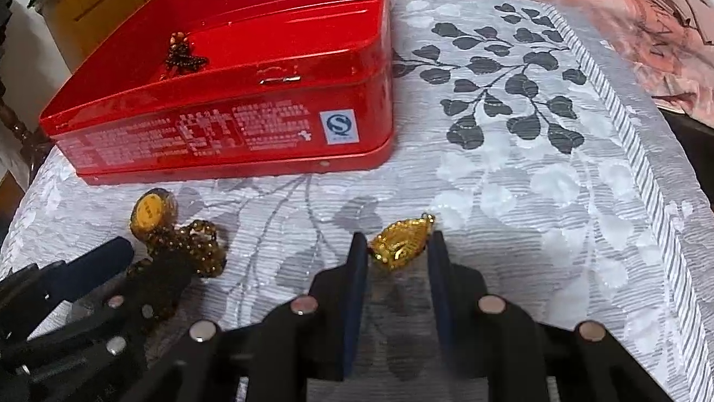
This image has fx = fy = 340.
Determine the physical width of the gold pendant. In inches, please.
0.6 inches
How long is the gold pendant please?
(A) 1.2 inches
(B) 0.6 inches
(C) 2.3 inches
(A) 1.2 inches
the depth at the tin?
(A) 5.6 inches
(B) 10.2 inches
(A) 5.6 inches
